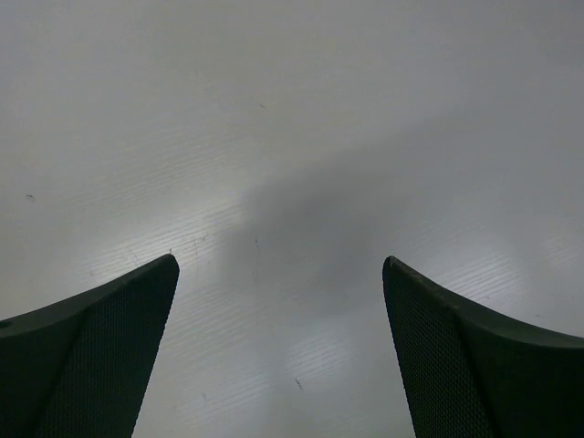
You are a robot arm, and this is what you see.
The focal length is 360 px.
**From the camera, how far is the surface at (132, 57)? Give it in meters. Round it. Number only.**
0.30

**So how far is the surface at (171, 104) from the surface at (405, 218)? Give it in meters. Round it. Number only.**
0.23

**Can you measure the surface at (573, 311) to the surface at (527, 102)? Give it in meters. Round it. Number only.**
0.21

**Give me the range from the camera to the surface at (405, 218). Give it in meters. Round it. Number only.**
0.33

